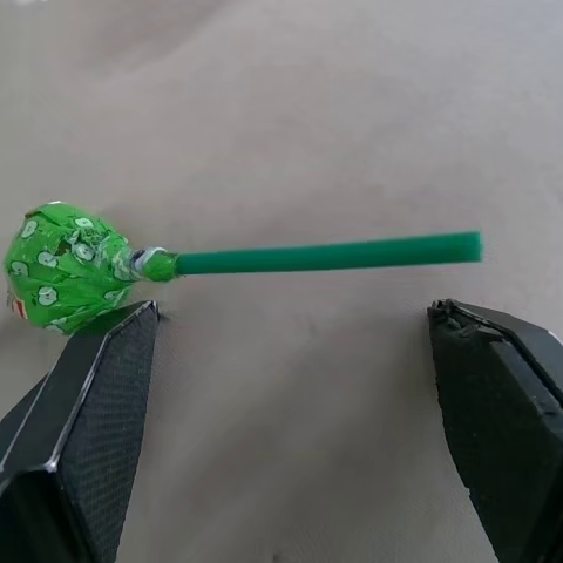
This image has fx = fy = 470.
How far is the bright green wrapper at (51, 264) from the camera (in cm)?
10.2
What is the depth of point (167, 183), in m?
0.125
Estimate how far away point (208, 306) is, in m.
0.106
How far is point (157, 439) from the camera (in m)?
0.095
